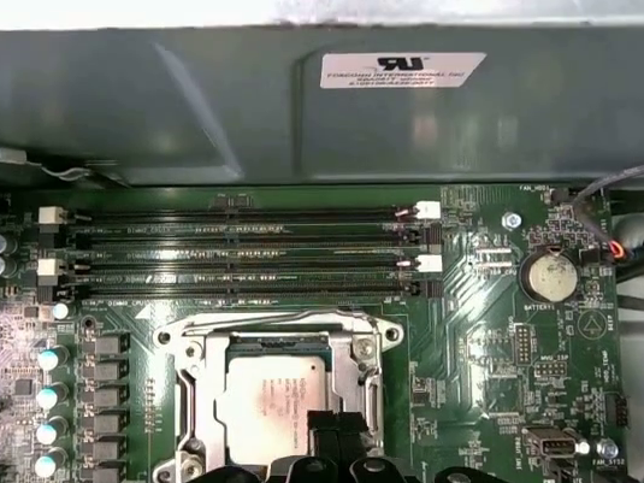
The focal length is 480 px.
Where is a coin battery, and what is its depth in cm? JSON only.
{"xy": [549, 276], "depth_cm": 19.4}
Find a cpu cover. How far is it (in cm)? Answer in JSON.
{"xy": [277, 399], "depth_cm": 18.7}
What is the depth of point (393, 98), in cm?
10.8
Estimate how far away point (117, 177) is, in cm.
19.9
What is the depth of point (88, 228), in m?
0.197
